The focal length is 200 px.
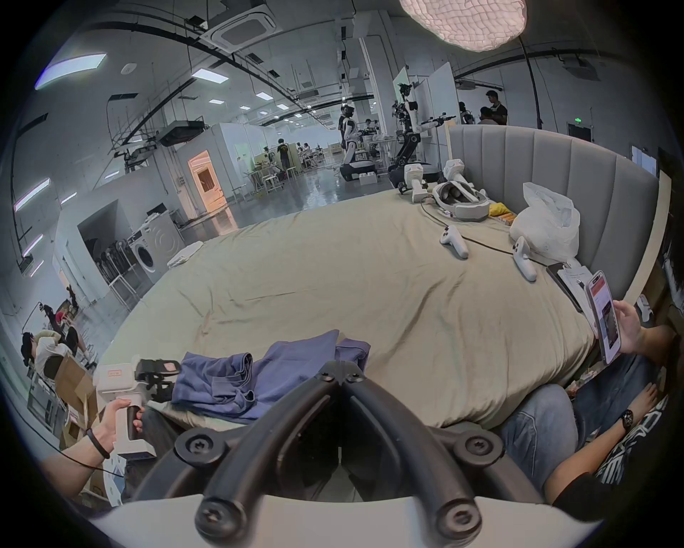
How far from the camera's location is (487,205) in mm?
588

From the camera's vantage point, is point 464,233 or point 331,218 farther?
point 331,218

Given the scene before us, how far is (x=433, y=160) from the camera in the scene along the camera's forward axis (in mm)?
3208

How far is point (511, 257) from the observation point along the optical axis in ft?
1.437

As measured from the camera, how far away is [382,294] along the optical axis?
0.456 m

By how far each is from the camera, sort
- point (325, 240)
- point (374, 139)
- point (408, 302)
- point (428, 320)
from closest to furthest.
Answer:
point (428, 320), point (408, 302), point (325, 240), point (374, 139)

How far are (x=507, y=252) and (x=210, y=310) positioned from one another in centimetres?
92.0

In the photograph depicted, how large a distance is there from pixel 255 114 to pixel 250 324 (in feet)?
27.144

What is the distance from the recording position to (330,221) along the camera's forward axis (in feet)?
2.947

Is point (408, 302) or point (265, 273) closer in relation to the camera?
point (408, 302)

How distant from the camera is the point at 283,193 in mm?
4670

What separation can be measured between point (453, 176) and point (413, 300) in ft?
2.653

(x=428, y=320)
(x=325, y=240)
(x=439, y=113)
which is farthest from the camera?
(x=439, y=113)

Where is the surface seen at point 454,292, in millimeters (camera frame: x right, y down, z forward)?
(251, 39, 406)

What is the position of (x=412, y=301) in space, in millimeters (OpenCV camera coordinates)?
(150, 59, 416)

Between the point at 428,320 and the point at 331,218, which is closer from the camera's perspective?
the point at 428,320

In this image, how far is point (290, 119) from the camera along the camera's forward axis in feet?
18.363

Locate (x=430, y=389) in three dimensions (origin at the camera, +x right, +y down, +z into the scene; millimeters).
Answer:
(136, 178, 260)

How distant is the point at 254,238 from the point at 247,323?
0.627m

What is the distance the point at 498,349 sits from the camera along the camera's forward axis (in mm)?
271

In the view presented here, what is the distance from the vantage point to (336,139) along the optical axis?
5.902 meters

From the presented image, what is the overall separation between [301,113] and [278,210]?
4794 mm

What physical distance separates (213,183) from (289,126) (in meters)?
3.388
